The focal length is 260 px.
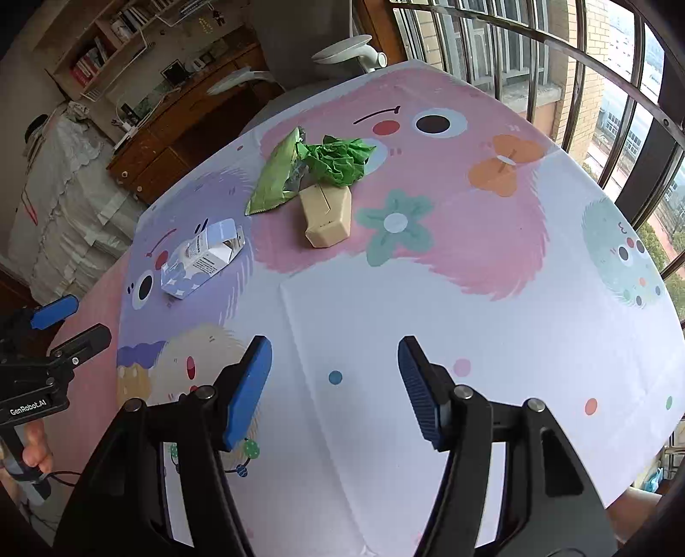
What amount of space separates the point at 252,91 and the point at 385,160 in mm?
1065

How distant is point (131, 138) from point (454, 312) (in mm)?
1463

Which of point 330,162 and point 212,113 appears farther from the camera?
point 212,113

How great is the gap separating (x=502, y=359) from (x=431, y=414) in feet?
0.377

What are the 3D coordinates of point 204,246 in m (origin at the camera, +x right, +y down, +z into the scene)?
(-0.138, -0.025, 0.252)

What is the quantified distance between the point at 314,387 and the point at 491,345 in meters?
0.135

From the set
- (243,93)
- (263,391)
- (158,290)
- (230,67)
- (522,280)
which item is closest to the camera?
(522,280)

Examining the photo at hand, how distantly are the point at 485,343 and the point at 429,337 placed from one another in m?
0.042

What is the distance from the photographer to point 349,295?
213 mm

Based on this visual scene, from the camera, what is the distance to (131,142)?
87.1cm

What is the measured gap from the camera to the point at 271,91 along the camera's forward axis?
0.946 metres

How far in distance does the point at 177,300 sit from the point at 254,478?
0.230m

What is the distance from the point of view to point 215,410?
0.229 feet

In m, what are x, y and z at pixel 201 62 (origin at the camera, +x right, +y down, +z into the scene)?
(-0.752, -1.159, 0.979)

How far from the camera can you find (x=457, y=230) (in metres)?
0.202

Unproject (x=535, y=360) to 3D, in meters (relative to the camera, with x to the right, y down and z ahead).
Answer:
(0.140, 0.064, 0.138)

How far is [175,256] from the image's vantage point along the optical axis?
27.1 cm

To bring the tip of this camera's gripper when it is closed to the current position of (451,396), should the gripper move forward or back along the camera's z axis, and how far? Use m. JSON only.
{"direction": "back", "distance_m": 0.056}

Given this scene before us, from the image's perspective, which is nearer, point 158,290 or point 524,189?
point 524,189

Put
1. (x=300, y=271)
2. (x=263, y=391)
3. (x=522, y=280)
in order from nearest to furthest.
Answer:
(x=522, y=280) → (x=263, y=391) → (x=300, y=271)

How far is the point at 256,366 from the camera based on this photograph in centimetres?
10.0

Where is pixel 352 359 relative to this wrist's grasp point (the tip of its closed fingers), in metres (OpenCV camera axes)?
(0.011, 0.030, 0.060)

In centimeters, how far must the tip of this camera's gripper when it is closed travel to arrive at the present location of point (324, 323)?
8.2

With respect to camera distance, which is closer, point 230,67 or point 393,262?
point 393,262

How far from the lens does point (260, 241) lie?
277mm

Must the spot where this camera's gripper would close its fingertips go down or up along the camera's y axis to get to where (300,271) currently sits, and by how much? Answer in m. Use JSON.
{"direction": "up", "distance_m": 0.035}

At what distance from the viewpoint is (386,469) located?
0.143 m
